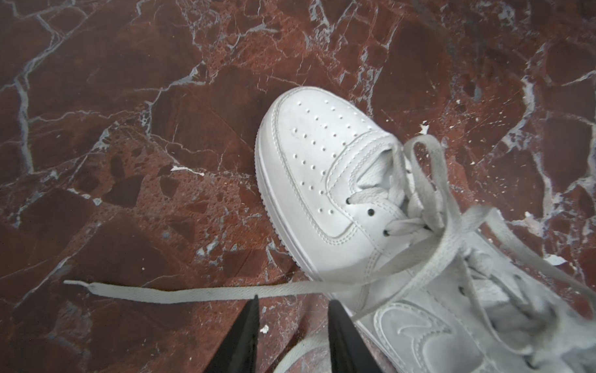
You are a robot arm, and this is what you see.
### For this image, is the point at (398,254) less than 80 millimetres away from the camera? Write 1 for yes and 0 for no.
0

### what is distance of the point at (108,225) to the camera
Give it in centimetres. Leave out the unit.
16.7

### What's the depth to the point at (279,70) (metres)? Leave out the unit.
0.212

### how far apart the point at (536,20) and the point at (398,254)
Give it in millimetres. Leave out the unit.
351

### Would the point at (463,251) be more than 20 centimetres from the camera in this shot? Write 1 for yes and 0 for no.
0

